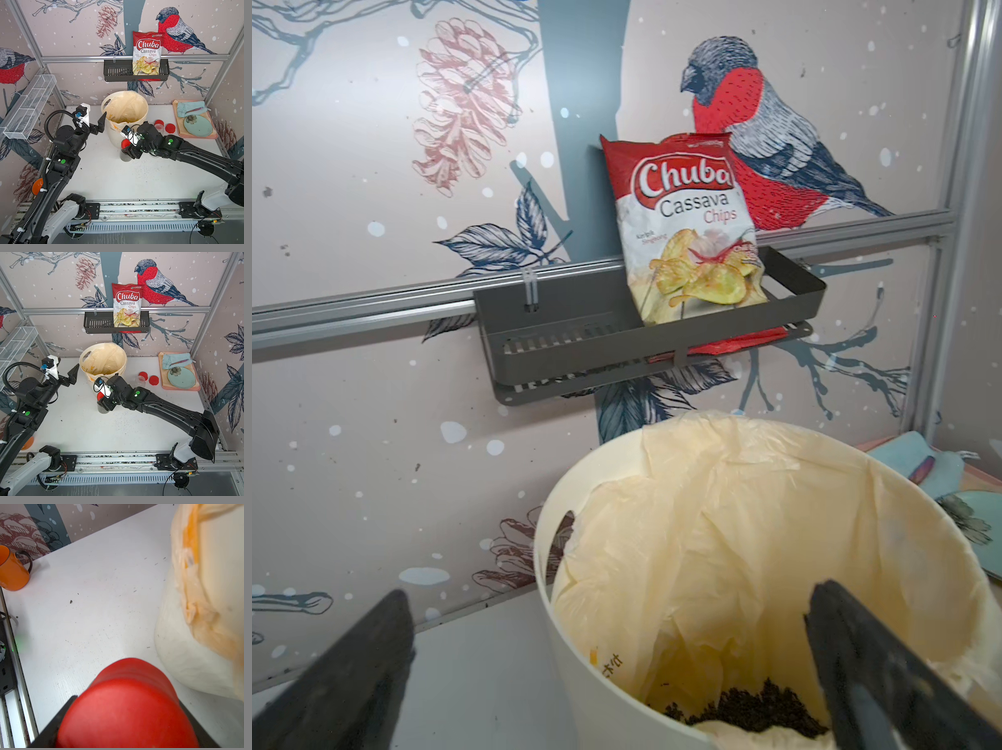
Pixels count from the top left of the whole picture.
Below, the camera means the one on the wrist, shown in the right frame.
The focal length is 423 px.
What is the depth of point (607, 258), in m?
0.531
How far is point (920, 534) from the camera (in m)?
0.268
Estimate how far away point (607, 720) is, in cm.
19.3
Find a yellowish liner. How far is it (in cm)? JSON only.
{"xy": [719, 551], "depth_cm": 41.6}
